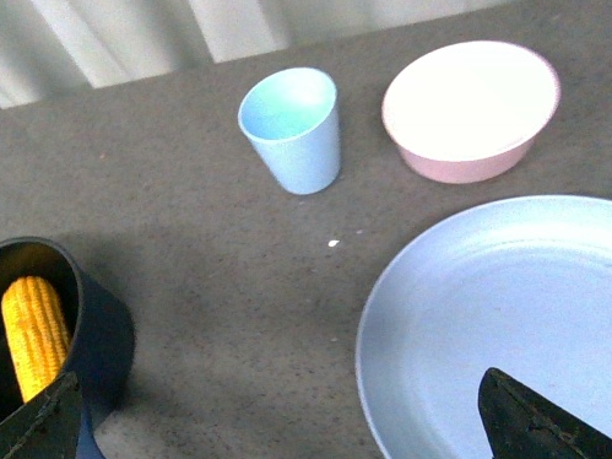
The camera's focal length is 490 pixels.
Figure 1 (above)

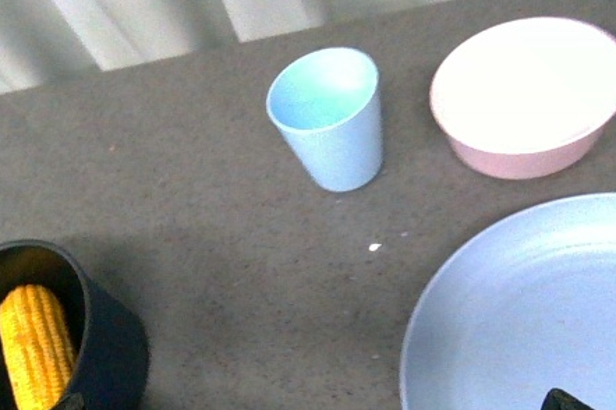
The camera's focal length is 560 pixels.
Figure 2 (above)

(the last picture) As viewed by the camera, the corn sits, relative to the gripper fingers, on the left.
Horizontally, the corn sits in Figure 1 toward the left.
